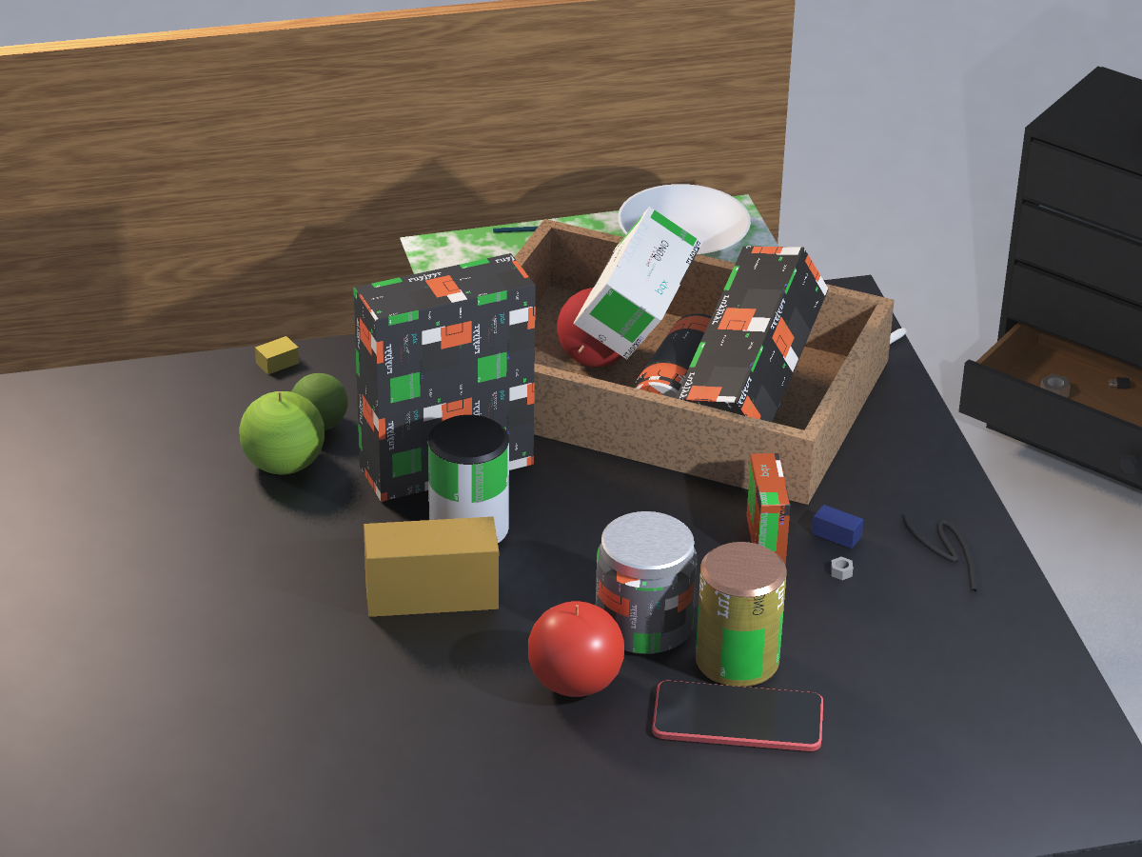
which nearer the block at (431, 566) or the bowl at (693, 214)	the block
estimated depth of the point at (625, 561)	7.9 feet
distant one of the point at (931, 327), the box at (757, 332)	the point at (931, 327)
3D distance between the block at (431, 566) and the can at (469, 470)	0.3 feet
